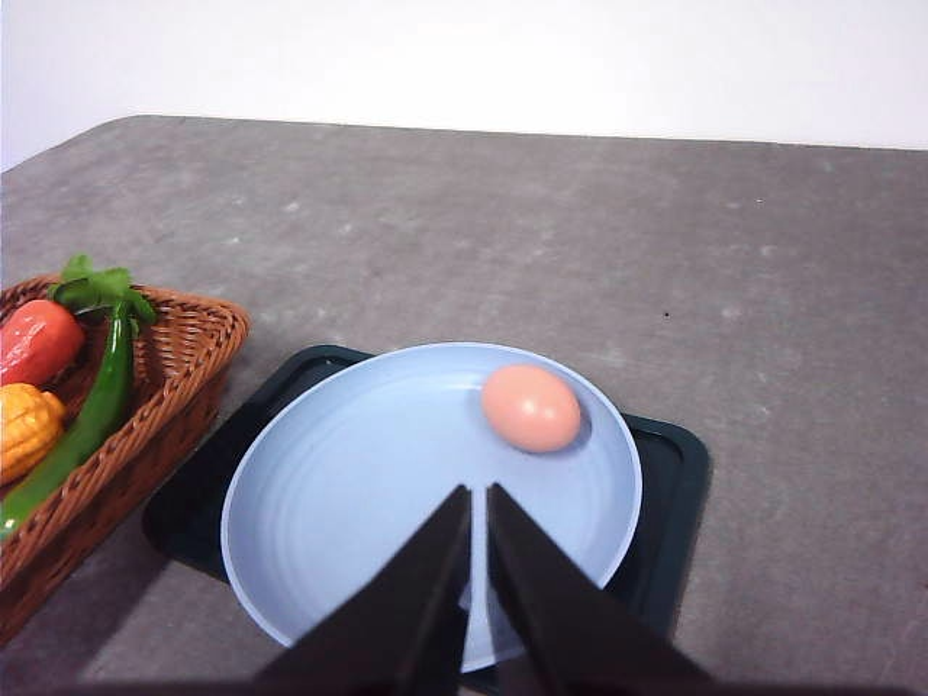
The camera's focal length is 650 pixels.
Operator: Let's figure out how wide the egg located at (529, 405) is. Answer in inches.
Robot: 2.0 in.
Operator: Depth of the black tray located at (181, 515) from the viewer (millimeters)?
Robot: 343 mm.
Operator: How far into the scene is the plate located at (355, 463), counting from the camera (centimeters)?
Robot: 35.6 cm.
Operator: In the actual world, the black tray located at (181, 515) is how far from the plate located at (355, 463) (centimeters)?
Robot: 9.2 cm.
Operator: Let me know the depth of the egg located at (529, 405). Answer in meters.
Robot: 0.330 m.
